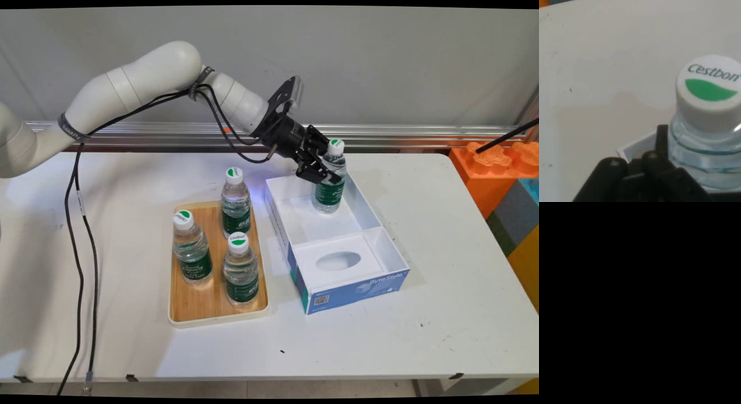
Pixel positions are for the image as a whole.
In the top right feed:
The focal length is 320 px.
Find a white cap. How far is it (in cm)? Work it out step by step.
Position in the image: (712, 91)
Opposite edges: (713, 55), (713, 131)
Size in pixels = 131 - 55 = 76 px
True size ≈ 3.6 cm
Depth = focal length * true size / size in pixels = 320 * 3.6 / 76 = 15.2 cm
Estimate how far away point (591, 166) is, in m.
0.324
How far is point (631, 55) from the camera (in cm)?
41.9
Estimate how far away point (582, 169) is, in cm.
32.3
